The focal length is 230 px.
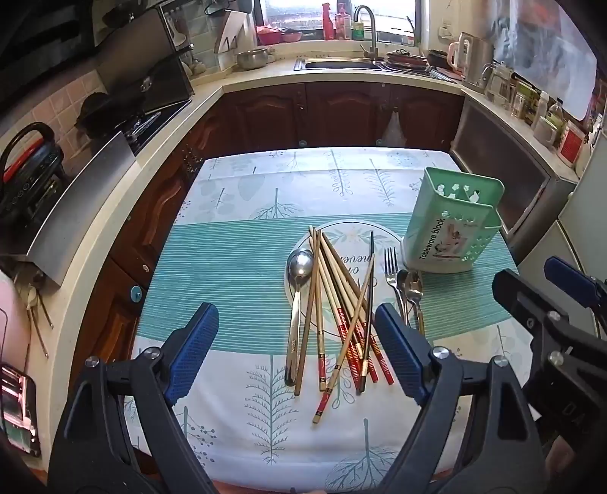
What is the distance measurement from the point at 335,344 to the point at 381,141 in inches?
40.67

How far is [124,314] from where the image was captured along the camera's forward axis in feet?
1.226

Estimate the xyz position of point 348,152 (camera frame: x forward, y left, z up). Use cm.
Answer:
(58.0, -13.0, 23.7)

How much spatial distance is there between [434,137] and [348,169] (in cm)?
82.1

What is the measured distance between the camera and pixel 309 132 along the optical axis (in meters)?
1.004

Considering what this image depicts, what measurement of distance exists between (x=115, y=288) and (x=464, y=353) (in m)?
0.626

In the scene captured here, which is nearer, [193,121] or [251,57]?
[193,121]

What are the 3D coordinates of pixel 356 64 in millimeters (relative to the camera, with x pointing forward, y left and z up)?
(949, -305, 942)

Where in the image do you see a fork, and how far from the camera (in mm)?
(390, 266), 356 mm

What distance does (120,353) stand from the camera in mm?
330

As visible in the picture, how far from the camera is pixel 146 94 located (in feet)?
1.735

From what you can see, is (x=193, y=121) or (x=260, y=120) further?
(x=260, y=120)

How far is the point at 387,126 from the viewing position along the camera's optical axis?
37.87 inches

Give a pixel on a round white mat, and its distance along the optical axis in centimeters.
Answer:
(352, 236), 40.9 centimeters

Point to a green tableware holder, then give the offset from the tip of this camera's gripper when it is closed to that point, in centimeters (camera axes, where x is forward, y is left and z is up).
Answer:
[451,224], offset (12.2, -19.5, 5.7)

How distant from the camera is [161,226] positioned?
1.757 ft

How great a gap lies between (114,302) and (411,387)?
0.499 m

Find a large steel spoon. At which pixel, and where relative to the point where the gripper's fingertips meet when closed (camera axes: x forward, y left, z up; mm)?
(297, 274), offset (218, 1, -13)

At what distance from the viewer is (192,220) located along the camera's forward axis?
0.450 meters

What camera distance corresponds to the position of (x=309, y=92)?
2.786ft

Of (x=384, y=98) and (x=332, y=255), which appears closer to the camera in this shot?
(x=332, y=255)
